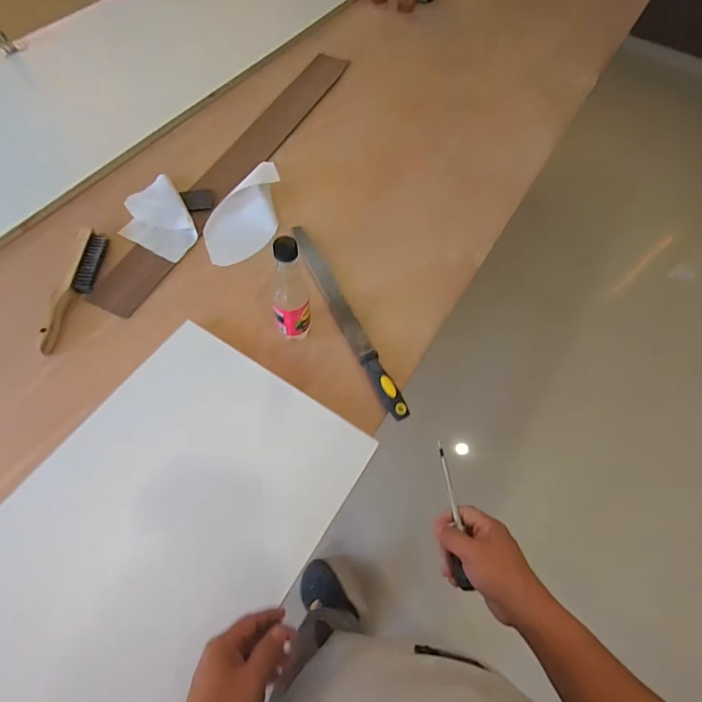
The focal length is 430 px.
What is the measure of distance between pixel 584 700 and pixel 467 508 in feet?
0.615

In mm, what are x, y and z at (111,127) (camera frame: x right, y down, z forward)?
(-655, -609, 1168)

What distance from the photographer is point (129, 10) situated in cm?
107.2

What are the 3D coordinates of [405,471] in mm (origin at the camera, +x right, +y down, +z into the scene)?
(151, 335, 1189)

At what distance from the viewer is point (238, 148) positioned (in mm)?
904

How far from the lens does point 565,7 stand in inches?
49.23

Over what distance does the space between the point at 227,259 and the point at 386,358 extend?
0.332 m

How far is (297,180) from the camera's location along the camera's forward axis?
895mm

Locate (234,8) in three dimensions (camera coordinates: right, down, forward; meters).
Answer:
(-0.307, -0.898, 1.121)

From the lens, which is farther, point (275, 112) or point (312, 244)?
point (275, 112)

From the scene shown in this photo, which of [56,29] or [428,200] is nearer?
[428,200]

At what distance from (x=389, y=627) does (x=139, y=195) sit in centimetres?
115.3

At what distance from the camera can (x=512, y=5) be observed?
4.112 feet

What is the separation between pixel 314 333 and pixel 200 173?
441 mm

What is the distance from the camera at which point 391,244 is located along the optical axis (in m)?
0.790

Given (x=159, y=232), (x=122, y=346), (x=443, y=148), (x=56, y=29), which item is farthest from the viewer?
(x=56, y=29)

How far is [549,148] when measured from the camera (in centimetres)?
90.3

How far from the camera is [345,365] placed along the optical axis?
67.2 centimetres

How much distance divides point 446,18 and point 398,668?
152.0 cm

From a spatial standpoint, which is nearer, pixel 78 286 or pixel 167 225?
pixel 78 286

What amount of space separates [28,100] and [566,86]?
1348mm

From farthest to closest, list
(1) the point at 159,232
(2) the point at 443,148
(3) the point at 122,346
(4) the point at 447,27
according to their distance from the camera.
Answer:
(4) the point at 447,27 > (2) the point at 443,148 > (1) the point at 159,232 > (3) the point at 122,346

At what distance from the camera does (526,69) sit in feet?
3.683
